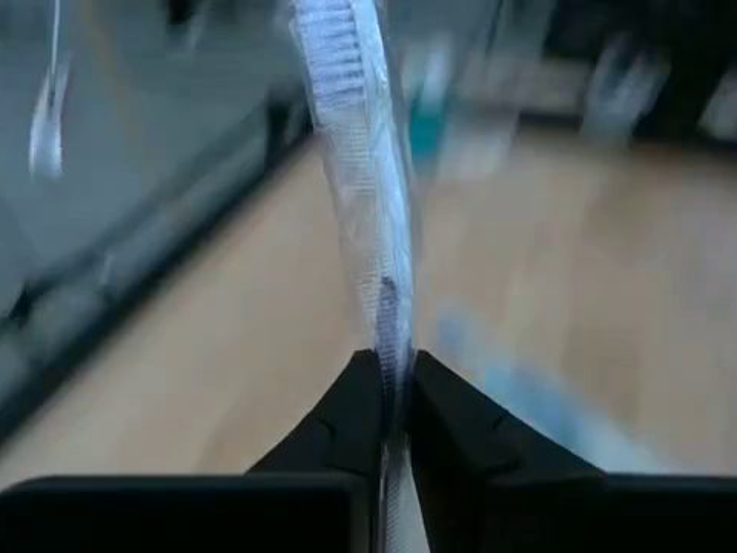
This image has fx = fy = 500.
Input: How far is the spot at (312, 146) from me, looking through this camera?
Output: I'd say 527 millimeters.
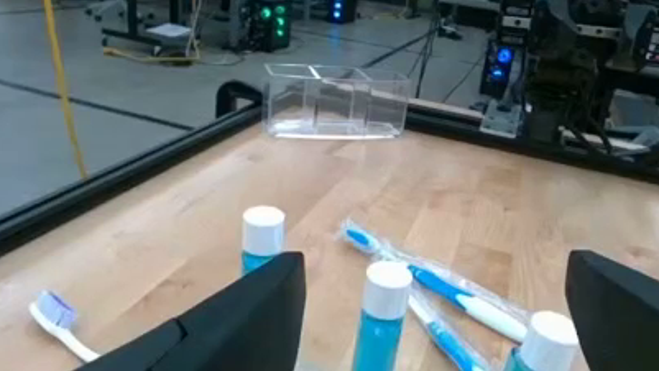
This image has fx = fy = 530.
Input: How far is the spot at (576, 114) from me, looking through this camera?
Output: I'd say 694 millimeters.
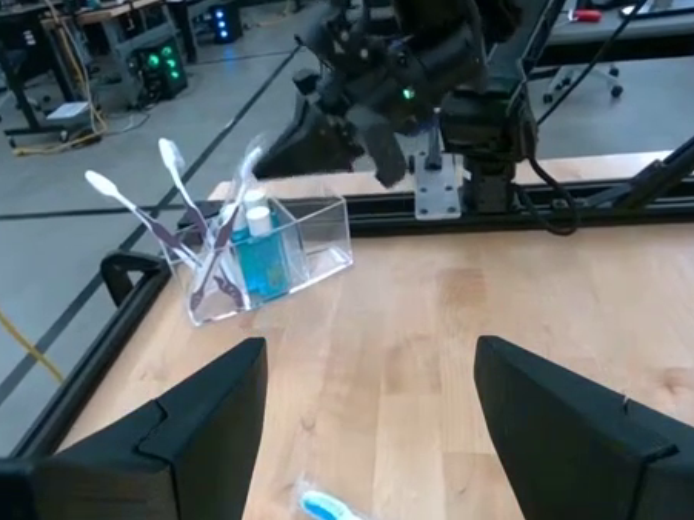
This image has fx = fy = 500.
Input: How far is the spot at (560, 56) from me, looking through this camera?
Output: I'd say 974 millimeters.
